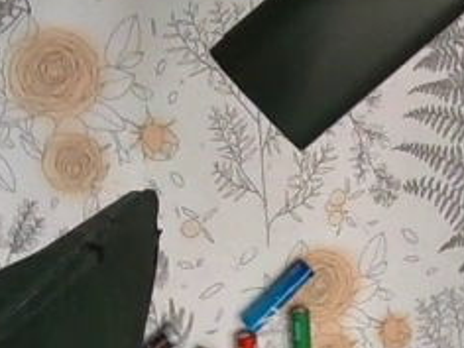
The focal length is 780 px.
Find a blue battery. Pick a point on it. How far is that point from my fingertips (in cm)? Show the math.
Where the fingertips would meet: at (317, 204), depth ≈ 14.9 cm
Blue battery: at (291, 282), depth ≈ 39.0 cm
Ahead = object depth − fingertip depth = 39.0 − 14.9 = 24.1 cm
Right of the fingertips ≈ -1.5 cm
Down from the fingertips ≈ 7.0 cm
Total distance = √(ahead² + right² + down²) = √(24.1² + (-1.5)² + 7.0²) = 25.1 cm
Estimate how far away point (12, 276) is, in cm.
9.9
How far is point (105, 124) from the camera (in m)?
0.35
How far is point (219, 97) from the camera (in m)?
0.37
